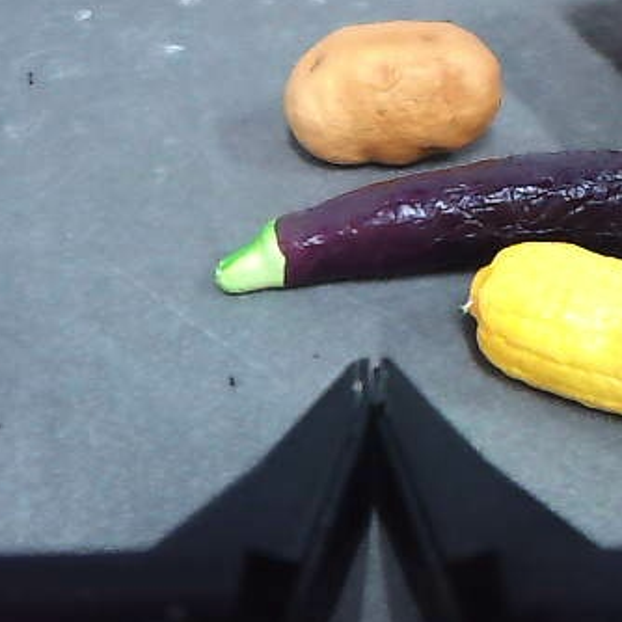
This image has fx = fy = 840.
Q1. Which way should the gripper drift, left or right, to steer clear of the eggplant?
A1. left

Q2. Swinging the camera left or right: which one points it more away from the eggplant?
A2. left

